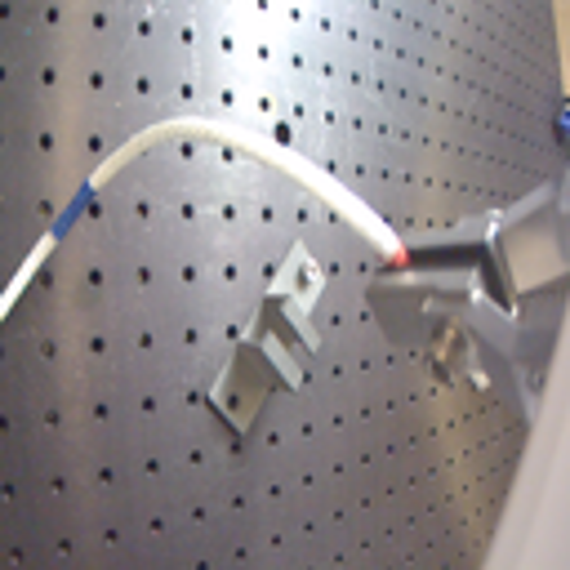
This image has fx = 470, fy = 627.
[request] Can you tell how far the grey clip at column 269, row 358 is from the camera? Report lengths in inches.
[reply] 9.2 inches
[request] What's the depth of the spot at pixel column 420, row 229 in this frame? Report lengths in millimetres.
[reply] 345 millimetres
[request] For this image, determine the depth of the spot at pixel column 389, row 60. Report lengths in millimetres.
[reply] 328 millimetres
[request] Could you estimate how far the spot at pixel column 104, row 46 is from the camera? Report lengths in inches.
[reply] 8.3 inches
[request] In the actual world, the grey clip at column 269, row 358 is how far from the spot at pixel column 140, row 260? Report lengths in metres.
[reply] 0.074 metres
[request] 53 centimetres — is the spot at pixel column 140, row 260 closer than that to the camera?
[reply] yes
